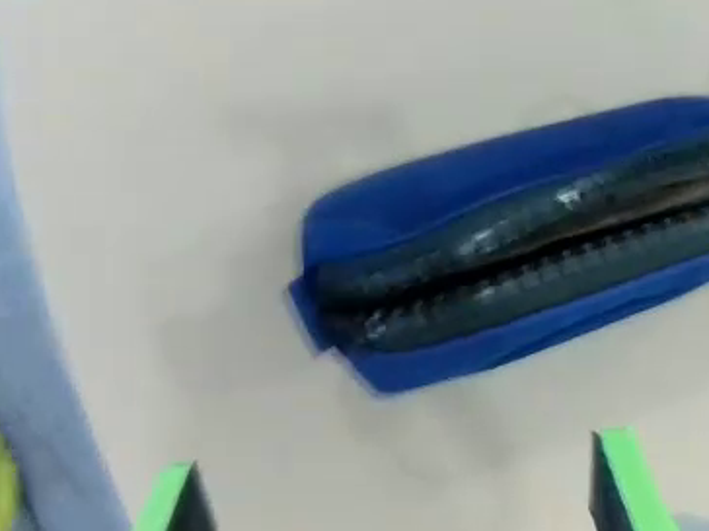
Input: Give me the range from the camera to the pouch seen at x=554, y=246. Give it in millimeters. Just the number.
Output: 248
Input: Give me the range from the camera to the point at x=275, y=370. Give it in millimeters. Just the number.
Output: 344
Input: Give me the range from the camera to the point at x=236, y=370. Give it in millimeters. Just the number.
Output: 344
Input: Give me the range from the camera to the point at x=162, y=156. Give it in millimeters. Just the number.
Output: 337
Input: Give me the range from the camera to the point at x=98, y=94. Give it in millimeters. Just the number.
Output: 336
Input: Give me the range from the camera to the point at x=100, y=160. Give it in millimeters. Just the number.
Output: 339
